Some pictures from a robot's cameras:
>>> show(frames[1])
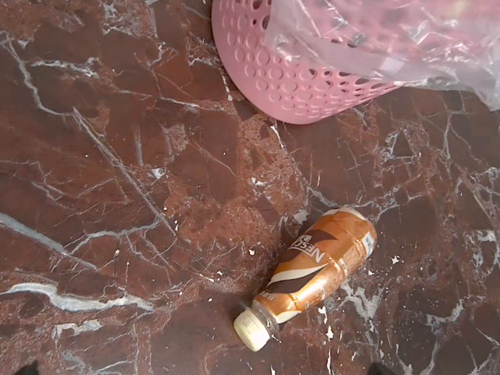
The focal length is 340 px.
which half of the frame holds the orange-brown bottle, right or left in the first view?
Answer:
Right
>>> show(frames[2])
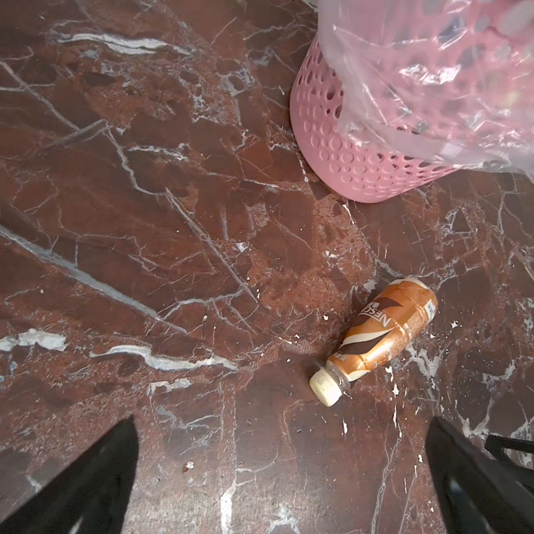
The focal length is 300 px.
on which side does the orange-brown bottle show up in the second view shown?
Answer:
Right
